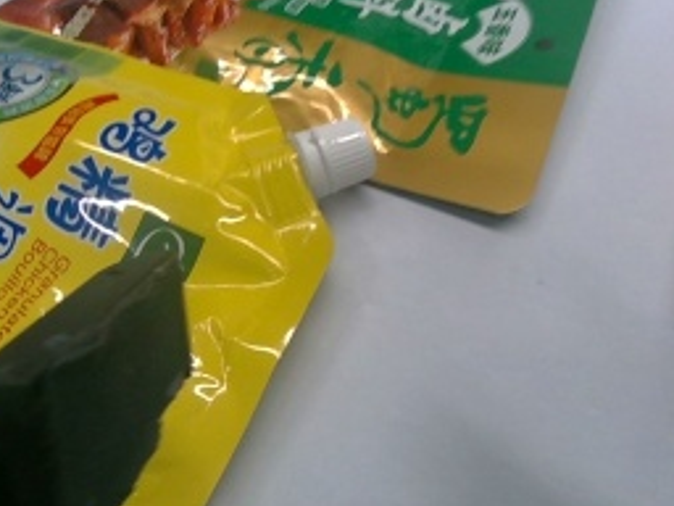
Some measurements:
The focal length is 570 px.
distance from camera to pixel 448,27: 222 mm.
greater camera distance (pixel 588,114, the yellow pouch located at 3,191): Pixel 588,114.
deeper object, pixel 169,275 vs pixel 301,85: Pixel 301,85.
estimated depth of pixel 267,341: 152 mm.
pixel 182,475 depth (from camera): 134 mm.
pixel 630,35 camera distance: 229 mm.
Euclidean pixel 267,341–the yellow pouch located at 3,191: 86 mm.
